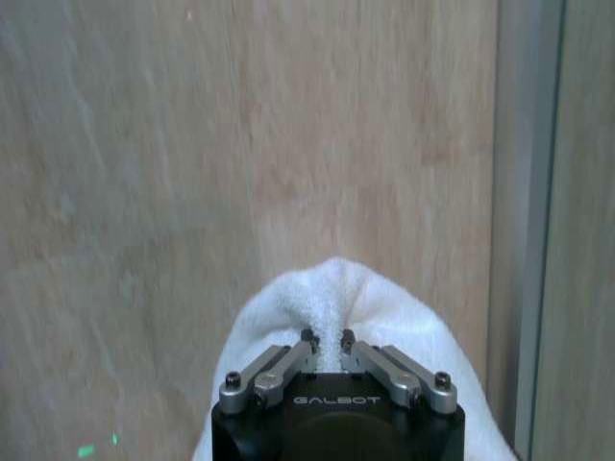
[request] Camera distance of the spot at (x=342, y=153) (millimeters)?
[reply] 278 millimeters
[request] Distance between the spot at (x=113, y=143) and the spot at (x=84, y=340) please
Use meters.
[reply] 0.119 meters
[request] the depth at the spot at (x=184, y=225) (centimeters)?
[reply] 25.2 centimeters
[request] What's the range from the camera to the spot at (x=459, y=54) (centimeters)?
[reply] 29.2 centimeters
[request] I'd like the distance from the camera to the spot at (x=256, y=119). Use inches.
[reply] 9.9 inches
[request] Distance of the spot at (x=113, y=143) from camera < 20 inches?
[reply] Yes
